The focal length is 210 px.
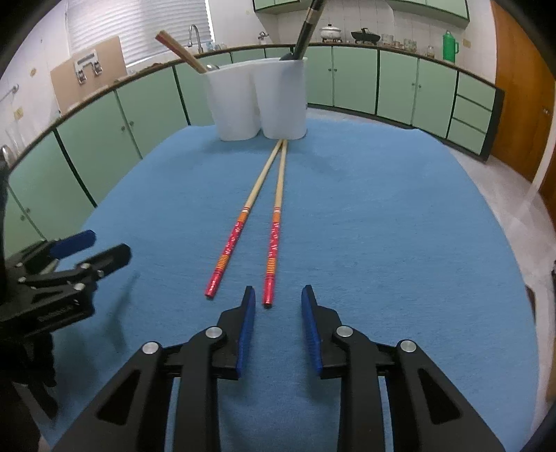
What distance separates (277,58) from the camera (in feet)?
0.772

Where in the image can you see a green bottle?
(449,45)

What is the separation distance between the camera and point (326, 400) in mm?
89

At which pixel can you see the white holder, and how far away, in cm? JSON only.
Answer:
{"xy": [262, 101], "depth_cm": 25.2}

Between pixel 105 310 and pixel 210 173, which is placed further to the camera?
pixel 210 173

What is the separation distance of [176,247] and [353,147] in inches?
10.00

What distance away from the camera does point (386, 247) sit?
152mm

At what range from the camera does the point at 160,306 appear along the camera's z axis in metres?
0.138

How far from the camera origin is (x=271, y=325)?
0.407 ft

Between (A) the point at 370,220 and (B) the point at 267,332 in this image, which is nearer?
(B) the point at 267,332

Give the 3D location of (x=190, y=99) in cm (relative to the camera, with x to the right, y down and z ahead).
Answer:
(-62.9, -98.0, 120.7)

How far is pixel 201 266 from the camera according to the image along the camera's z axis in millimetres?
159

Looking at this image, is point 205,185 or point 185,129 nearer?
point 205,185

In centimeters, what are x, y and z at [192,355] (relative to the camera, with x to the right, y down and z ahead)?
(-3.0, 4.1, 6.2)

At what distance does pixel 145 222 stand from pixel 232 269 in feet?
0.436

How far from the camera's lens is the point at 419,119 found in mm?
1400

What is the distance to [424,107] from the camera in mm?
1287

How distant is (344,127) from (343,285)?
0.294 m

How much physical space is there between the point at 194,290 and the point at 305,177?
0.157m
